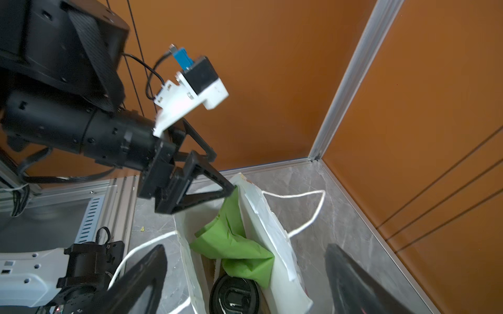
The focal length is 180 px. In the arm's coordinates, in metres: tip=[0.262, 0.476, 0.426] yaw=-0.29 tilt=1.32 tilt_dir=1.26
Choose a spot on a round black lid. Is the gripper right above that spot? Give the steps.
Round black lid: pixel (234, 295)
Spot straight below the gripper: below the picture
Offset right in the picture: about 0.008 m
Offset up in the picture: about 0.040 m
Picture right, in the arm's axes = (cos(yaw), sin(yaw)) = (cos(-0.29), sin(-0.29)) = (0.958, -0.286)
Picture up, in the arm's axes = (-sin(yaw), cos(yaw)) = (0.286, 0.958)
Move = offset right * picture right + offset up * picture up = 0.008 * (0.958, -0.286) + 0.040 * (0.286, 0.958) = (0.019, 0.036) m
Goal = tip + move = (0.262, 0.476) + (0.019, 0.036) = (0.281, 0.512) m
Length of the move = sqrt(0.019^2 + 0.036^2) = 0.041 m
Lined up (within 0.02 m)? 0.041 >= 0.02, so no
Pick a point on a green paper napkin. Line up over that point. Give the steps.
Green paper napkin: pixel (234, 245)
Spot straight below the gripper: below the picture
Offset right in the picture: about 0.000 m
Offset up in the picture: about 0.084 m
Picture right, in the arm's axes = (cos(yaw), sin(yaw)) = (cos(-0.29), sin(-0.29)) = (0.958, -0.286)
Picture up, in the arm's axes = (-sin(yaw), cos(yaw)) = (0.286, 0.958)
Move = offset right * picture right + offset up * picture up = 0.000 * (0.958, -0.286) + 0.084 * (0.286, 0.958) = (0.024, 0.080) m
Goal = tip + move = (0.262, 0.476) + (0.024, 0.080) = (0.286, 0.556) m
Length of the move = sqrt(0.024^2 + 0.080^2) = 0.084 m
Already lined up (within 0.02 m)? 0.084 >= 0.02, so no
